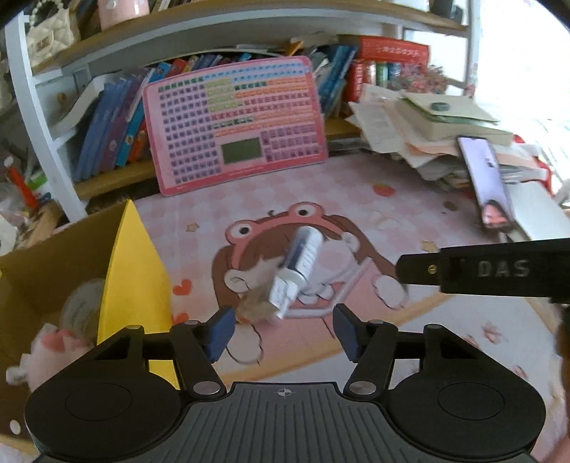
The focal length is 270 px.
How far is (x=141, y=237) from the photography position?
23.5cm

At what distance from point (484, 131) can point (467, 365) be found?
47.7cm

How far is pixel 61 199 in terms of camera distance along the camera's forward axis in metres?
0.394

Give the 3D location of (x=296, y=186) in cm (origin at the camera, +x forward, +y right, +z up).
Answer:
(43.6, 1.7, 9.8)

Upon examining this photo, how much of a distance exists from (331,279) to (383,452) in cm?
25.7

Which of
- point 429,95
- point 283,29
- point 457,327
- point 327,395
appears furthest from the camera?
point 283,29

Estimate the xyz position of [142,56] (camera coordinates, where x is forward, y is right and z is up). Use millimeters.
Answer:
(462, -356, 470)

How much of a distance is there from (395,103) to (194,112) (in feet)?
1.284

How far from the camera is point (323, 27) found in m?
0.511

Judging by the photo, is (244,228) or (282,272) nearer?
(282,272)

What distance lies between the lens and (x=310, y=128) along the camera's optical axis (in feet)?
1.534

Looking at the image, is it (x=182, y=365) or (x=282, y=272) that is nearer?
(x=182, y=365)

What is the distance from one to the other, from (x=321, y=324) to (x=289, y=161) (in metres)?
0.326

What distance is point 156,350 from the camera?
8.4 centimetres

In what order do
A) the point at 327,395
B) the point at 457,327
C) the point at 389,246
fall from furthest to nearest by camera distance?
the point at 389,246 → the point at 457,327 → the point at 327,395

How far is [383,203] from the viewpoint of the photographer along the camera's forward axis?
0.391 metres

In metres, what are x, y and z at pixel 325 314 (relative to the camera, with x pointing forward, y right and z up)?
(0.261, 0.040, -0.069)

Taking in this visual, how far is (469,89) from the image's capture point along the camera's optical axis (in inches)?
18.23

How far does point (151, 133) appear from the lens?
40.2 cm

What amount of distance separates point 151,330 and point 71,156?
510 millimetres

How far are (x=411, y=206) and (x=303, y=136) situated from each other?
0.768 feet

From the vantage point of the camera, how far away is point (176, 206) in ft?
1.380

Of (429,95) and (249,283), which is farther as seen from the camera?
(429,95)
